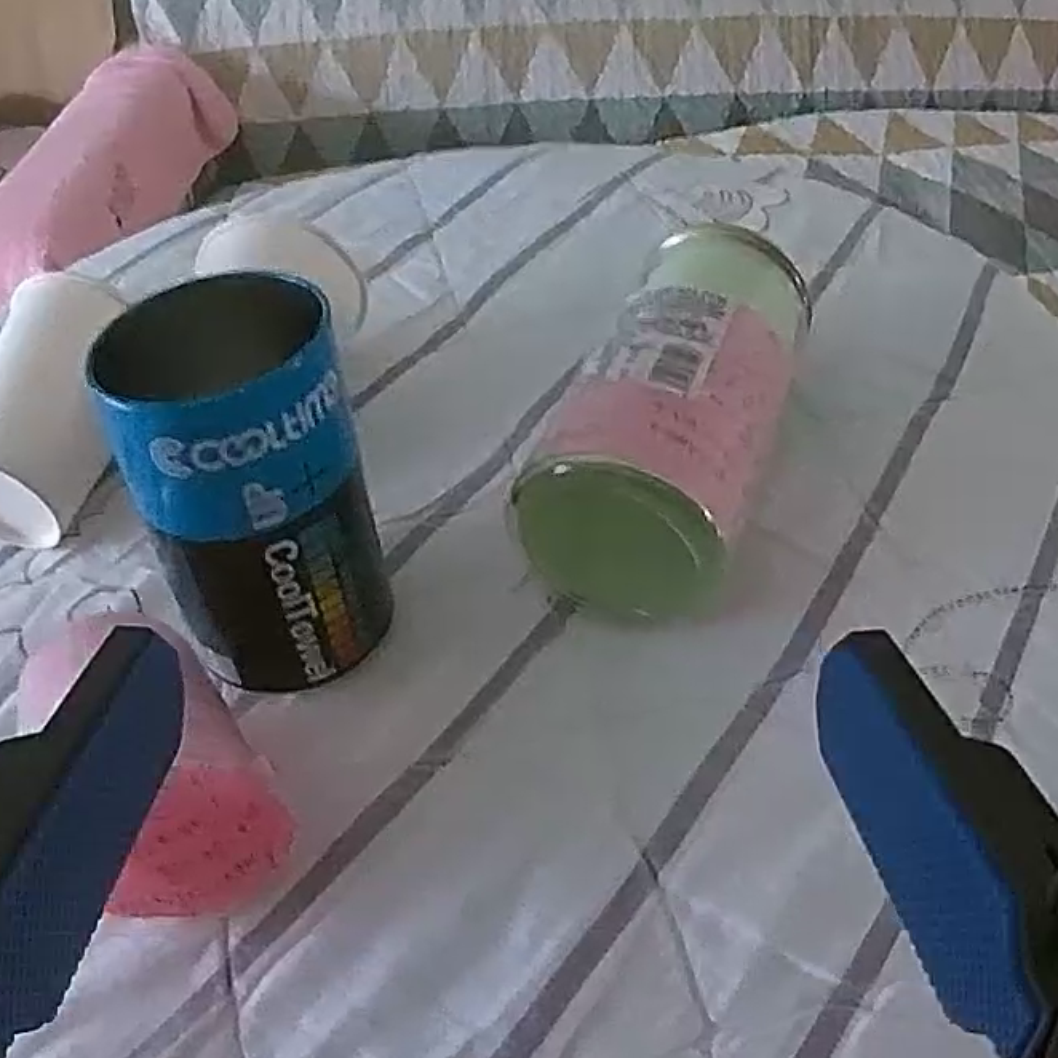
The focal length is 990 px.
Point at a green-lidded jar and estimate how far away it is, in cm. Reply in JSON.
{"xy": [633, 502], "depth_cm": 25.9}
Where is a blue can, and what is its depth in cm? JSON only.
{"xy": [259, 480], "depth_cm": 23.3}
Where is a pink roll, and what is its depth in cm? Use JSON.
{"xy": [214, 833], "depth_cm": 21.1}
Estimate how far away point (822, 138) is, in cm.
131.2
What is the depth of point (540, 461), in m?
0.269
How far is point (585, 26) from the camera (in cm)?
132.4
